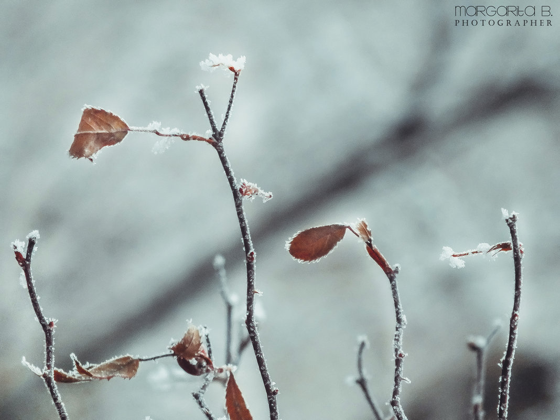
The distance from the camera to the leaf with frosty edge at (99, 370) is 0.137 m.
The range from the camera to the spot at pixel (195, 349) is 0.140 m.
